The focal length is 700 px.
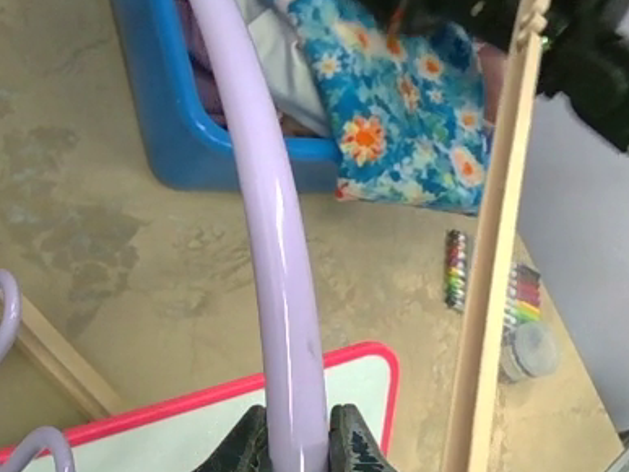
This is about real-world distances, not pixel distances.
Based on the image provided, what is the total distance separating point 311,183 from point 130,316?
0.715 ft

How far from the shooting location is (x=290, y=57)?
54.7 centimetres

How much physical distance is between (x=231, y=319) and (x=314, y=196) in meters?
0.171

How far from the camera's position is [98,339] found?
51.8cm

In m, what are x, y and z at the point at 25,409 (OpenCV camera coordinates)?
(-0.194, 0.116, 0.466)

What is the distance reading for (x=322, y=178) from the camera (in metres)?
0.659

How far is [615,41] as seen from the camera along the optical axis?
0.449 m

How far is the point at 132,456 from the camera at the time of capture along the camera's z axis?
0.277 meters

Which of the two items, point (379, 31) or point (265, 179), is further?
point (379, 31)

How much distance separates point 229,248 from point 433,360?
0.242 meters

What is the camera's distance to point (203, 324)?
0.573 meters

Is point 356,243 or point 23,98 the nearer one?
point 23,98

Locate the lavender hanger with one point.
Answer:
(290,230)

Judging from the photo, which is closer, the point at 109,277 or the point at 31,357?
the point at 31,357

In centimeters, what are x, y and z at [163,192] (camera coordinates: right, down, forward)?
(-12.7, -3.5, 60.3)

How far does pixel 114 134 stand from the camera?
1.967ft

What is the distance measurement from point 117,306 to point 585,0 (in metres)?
0.395

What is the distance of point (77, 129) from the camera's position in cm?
58.2
